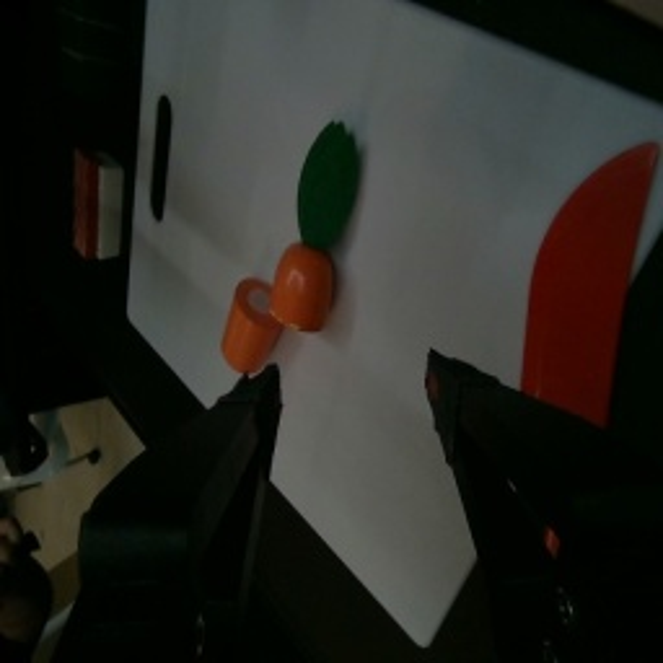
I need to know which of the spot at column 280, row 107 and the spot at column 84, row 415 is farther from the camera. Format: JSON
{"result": "spot at column 84, row 415"}
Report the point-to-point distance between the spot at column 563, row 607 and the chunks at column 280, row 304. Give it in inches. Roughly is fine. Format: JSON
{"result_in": 8}
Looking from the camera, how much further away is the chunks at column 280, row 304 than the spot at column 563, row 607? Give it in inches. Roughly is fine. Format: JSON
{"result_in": 7}
